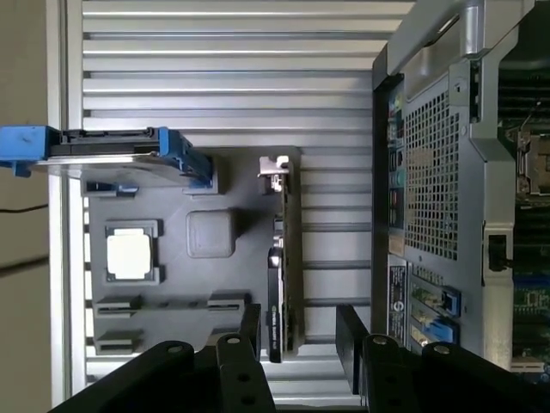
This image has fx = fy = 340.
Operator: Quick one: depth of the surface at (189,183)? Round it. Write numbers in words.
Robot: thirty-one centimetres
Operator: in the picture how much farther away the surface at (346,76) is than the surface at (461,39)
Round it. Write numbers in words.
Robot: sixteen centimetres
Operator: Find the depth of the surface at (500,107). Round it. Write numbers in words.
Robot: thirty-three centimetres
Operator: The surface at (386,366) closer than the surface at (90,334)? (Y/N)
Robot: Y
